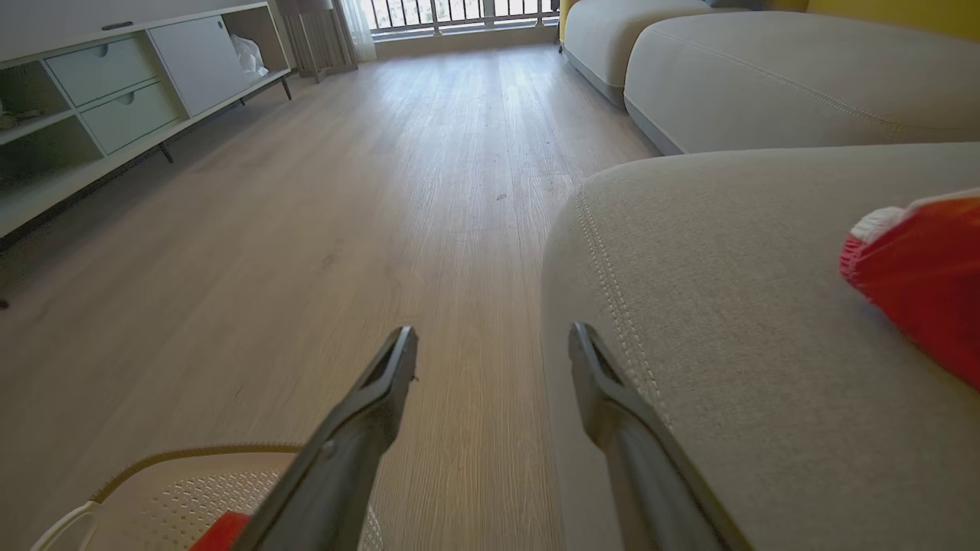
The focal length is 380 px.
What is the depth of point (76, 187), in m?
1.067
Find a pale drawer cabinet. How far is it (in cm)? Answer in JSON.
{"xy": [122, 83], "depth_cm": 122.0}
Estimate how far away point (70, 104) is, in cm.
106.1
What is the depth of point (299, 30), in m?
2.604
